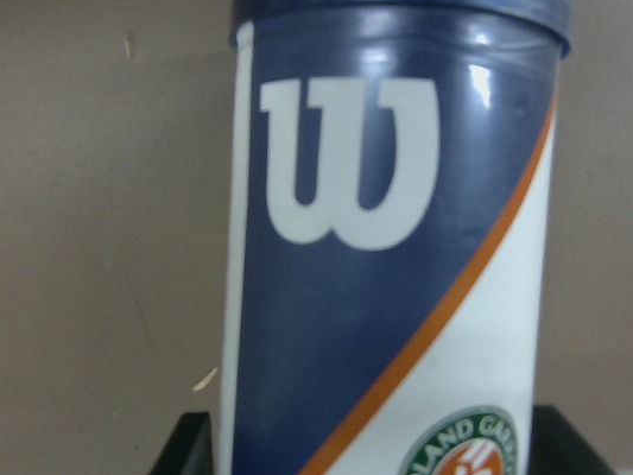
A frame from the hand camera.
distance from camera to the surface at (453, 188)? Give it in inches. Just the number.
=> 3.8
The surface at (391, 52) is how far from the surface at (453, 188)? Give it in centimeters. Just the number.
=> 2.6
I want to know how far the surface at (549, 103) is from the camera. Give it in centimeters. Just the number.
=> 10.7
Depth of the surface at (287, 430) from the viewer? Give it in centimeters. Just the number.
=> 10.6
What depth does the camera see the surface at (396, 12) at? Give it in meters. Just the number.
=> 0.093
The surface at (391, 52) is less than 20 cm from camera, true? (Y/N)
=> Y
